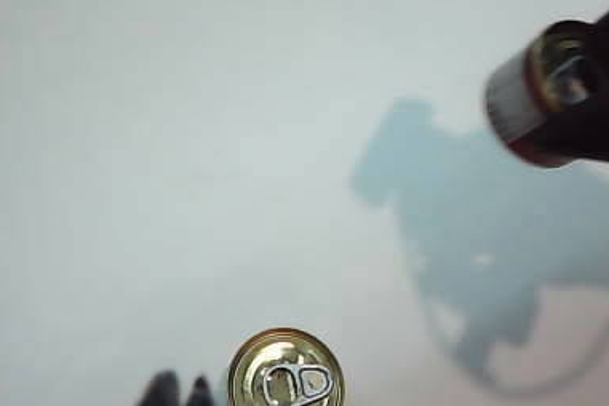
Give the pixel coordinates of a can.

(286, 394)

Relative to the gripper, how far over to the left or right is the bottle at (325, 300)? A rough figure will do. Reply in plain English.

I don't see a bottle.

